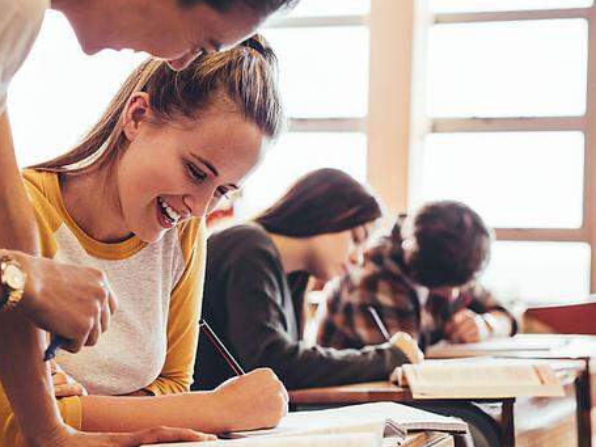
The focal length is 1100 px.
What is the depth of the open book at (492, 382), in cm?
203.1
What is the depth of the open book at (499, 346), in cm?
292.4
